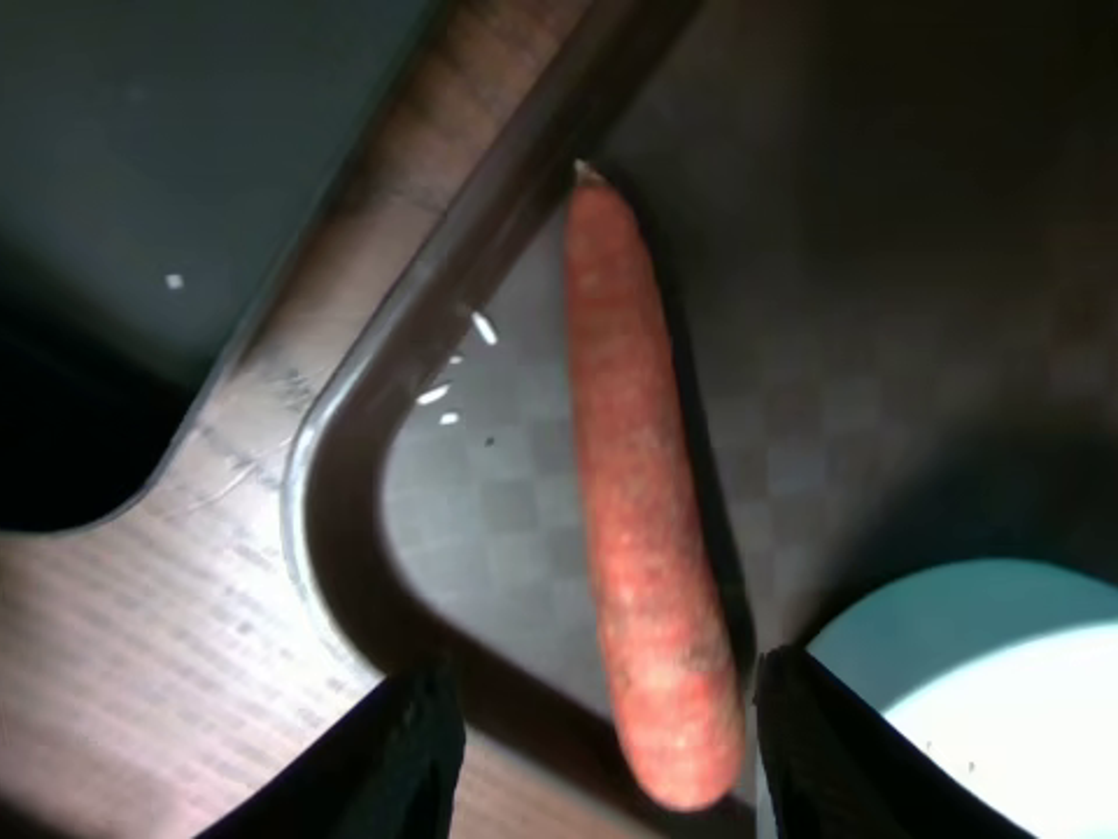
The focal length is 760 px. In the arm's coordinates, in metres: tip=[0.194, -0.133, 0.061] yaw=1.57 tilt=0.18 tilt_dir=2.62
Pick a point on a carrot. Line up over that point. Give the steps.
Carrot: pixel (644, 488)
Going straight down, the gripper lands at: (571, 508)
Gap right in the picture ≈ 0.013 m
Gap up in the picture ≈ 0.007 m
Picture right, in the arm's axes = (cos(yaw), sin(yaw)) = (cos(1.57), sin(1.57)) = (0.001, 1.000)
Picture up, in the arm's axes = (-sin(yaw), cos(yaw)) = (-1.000, 0.001)
Move = gap right * picture right + gap up * picture up = 0.013 * (0.001, 1.000) + 0.007 * (-1.000, 0.001) = (-0.007, 0.013) m
Goal = tip + move = (0.194, -0.133) + (-0.007, 0.013) = (0.187, -0.120) m
Distance to move = sqrt((-0.007)^2 + 0.013^2) = 0.015 m
Lined up before moving (within 0.02 m)? 0.015 < 0.02, so yes
